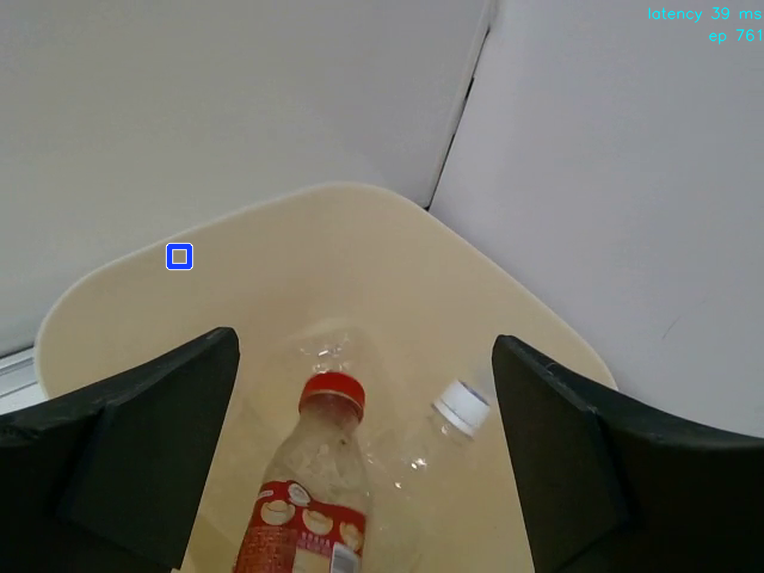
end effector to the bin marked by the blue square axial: 73 mm.
